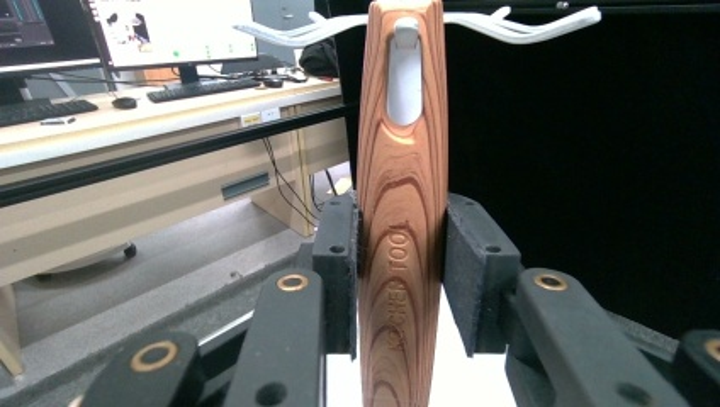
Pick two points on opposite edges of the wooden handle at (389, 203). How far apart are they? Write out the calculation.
Actual span ≈ 2.3 cm
Endpoints: (359, 203), (445, 203)
Span in the image = 445 - 359 = 86 px
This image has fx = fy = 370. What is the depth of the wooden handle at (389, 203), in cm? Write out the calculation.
Depth = focal length · actual span / span in the image = 370 · 2.3 / 86 = 9.9 cm
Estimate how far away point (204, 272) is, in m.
1.68
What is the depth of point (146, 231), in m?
1.36
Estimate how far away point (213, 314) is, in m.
1.45
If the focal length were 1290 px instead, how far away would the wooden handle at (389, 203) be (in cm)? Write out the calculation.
Depth = focal length · actual span / span in the image = 1290 · 2.3 / 86 = 34.5 cm
